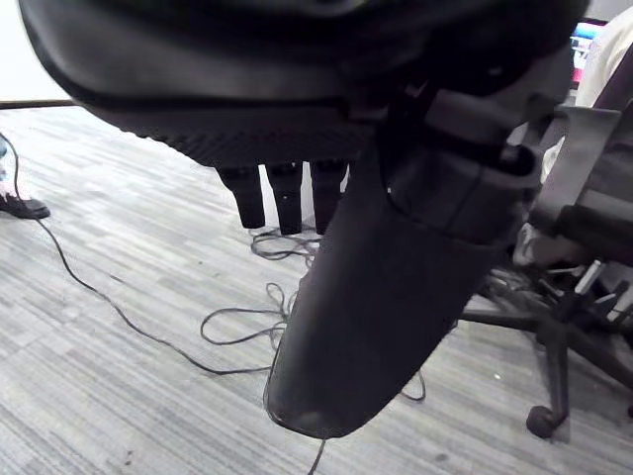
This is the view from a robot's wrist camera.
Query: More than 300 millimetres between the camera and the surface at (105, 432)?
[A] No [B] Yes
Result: B
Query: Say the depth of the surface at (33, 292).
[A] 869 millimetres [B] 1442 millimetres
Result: A
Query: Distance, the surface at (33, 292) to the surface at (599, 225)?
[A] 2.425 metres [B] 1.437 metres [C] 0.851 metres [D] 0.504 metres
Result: B
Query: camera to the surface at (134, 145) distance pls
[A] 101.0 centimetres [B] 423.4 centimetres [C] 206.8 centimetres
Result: C
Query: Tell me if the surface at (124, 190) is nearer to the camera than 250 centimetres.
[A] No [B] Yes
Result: B
